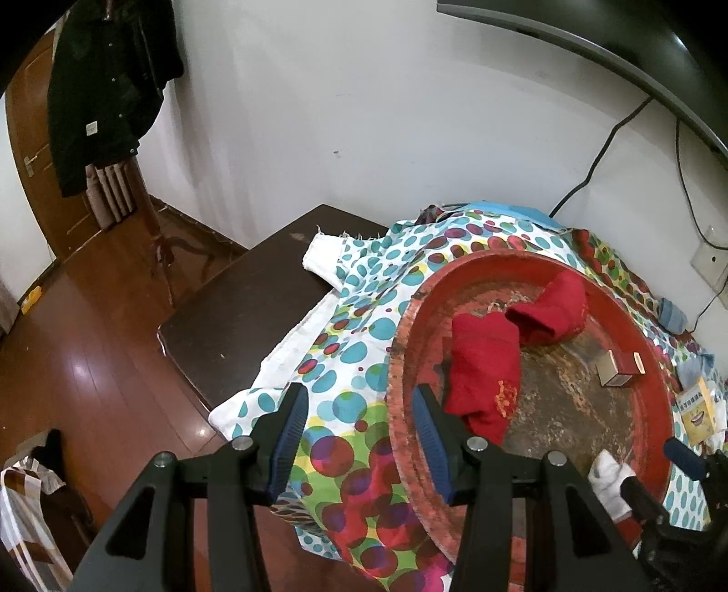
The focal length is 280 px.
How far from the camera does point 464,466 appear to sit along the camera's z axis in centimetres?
6.9

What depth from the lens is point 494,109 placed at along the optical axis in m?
0.307

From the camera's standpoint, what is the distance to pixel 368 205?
1.941ft

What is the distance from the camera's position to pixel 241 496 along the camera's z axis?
5.4 centimetres

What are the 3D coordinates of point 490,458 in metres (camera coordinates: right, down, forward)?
(0.038, 0.042, 0.067)

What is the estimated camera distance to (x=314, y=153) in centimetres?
57.9

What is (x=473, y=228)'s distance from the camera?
32.1 cm

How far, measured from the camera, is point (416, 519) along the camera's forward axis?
5.58 inches

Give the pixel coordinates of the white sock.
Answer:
(608, 476)

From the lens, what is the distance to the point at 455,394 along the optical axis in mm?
163

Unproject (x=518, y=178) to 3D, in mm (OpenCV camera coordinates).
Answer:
(258, -220, 362)

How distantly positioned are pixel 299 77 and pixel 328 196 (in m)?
0.314

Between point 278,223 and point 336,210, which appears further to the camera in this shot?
point 278,223

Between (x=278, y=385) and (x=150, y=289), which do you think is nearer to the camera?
(x=278, y=385)

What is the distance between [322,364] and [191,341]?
28.2 cm

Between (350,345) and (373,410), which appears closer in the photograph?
(373,410)

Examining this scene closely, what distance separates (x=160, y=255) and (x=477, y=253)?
118.7cm

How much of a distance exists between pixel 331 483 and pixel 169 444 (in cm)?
91.0
